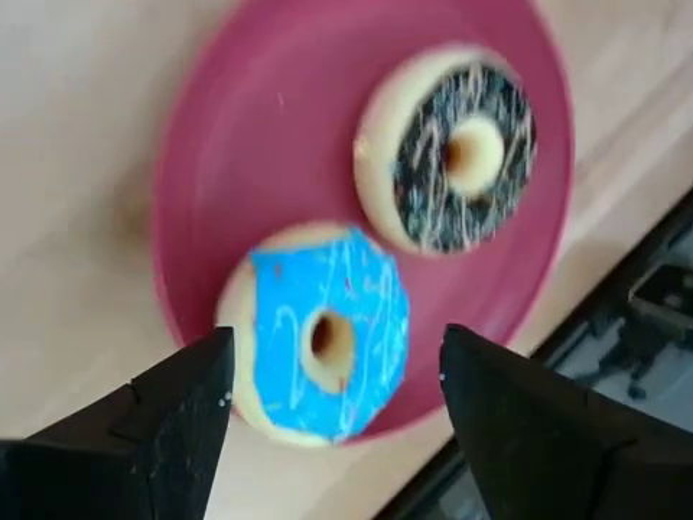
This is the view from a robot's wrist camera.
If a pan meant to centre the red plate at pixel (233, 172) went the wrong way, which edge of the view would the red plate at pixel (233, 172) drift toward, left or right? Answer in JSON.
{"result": "left"}

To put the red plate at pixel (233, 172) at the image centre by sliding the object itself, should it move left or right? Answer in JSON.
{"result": "right"}

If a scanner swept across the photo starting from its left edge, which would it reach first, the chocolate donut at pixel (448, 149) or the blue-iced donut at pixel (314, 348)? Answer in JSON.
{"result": "the blue-iced donut"}

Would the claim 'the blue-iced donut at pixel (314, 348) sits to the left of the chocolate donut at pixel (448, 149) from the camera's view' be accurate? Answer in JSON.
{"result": "yes"}

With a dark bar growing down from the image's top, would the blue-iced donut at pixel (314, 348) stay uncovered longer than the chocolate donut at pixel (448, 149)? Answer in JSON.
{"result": "yes"}

